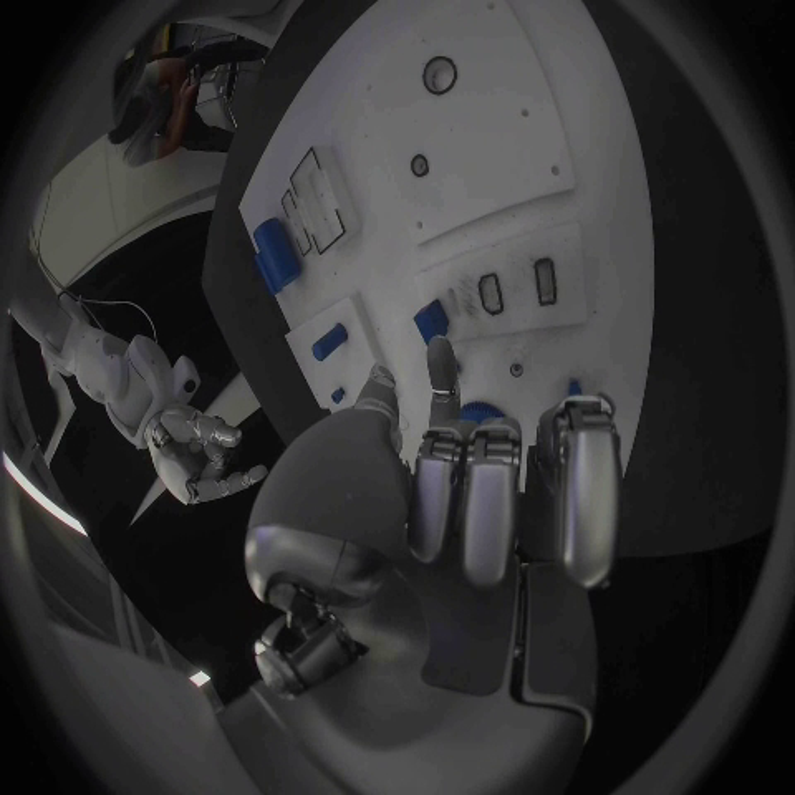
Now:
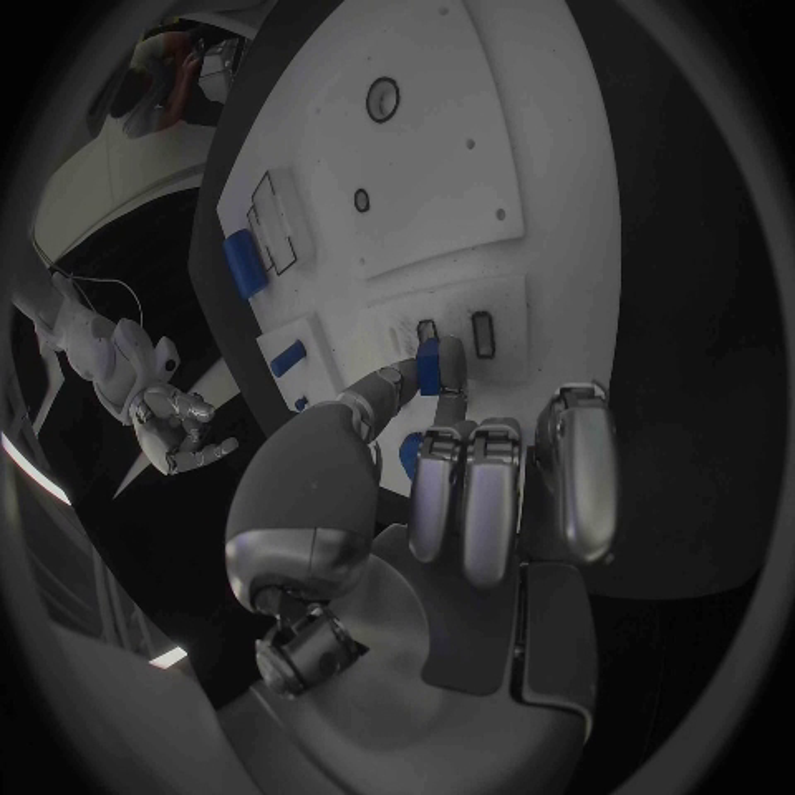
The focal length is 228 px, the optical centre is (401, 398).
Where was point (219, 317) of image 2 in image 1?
[237, 327]
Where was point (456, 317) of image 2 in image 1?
[519, 267]
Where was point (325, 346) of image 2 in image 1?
[369, 327]
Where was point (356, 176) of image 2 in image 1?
[414, 143]
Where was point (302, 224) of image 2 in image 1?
[347, 199]
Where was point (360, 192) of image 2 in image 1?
[417, 158]
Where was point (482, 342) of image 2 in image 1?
[544, 288]
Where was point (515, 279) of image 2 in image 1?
[571, 226]
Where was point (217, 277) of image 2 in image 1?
[237, 284]
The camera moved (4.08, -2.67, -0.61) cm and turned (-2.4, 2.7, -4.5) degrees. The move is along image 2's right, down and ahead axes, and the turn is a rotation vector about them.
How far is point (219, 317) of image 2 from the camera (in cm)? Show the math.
Same point in image 1: (237, 327)
Lens distortion: too large to triangulate
Estimated depth ≈ 42.0 cm
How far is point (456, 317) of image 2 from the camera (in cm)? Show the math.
Same point in image 1: (519, 267)
Lens distortion: too large to triangulate
Estimated depth ≈ 13.0 cm
